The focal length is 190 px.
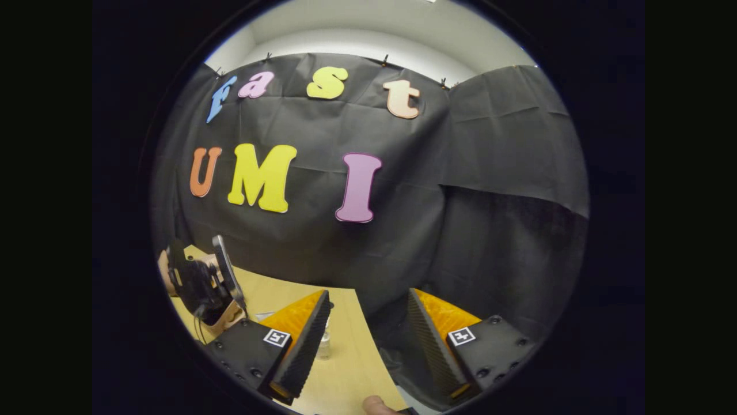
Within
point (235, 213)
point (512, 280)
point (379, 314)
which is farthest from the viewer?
point (379, 314)

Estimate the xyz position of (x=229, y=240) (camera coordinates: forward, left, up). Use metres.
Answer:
(0.729, 0.661, -0.086)

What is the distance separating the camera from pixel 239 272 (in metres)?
0.77

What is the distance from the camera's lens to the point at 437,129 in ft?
2.80

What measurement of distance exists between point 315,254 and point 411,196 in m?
0.54

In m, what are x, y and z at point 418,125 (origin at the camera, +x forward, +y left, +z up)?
(0.794, -0.252, 0.556)

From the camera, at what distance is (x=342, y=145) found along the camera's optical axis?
763 millimetres

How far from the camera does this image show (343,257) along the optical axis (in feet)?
2.80

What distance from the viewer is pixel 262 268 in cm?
79.3

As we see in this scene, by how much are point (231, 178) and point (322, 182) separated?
1.501 feet

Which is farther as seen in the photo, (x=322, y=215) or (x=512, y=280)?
(x=322, y=215)

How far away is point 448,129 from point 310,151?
29.13 inches

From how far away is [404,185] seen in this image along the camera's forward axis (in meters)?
0.86

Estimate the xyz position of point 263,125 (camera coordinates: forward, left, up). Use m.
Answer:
(0.684, 0.490, 0.536)

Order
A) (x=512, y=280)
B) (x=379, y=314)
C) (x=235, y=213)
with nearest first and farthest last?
(x=512, y=280) → (x=235, y=213) → (x=379, y=314)

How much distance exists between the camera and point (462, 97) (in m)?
0.76

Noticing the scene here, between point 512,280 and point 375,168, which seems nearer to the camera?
point 512,280

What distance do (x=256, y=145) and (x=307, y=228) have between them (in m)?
0.51

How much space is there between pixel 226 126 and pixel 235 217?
1.841ft

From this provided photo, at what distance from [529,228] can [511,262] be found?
0.530 feet

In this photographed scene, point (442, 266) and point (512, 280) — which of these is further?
point (442, 266)

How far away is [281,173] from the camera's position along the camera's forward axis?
2.426ft

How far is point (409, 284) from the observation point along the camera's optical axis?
3.115ft
